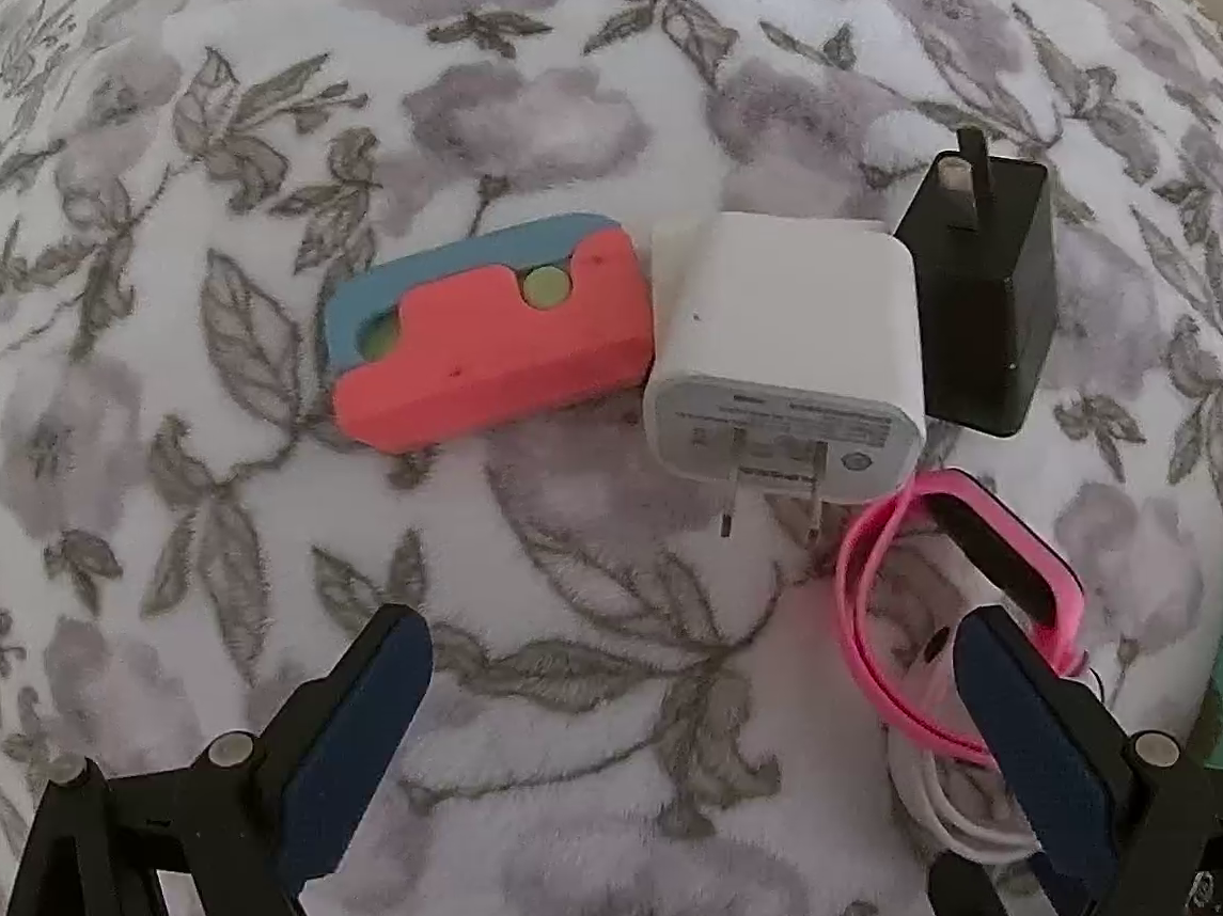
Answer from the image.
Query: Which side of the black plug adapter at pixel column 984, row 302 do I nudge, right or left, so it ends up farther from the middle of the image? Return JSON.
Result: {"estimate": "left"}
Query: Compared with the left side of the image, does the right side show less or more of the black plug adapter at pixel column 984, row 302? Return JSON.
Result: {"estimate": "more"}
